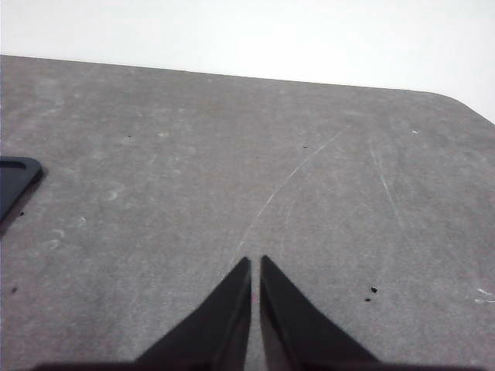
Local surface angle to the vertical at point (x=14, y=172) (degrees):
86
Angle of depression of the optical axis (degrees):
34
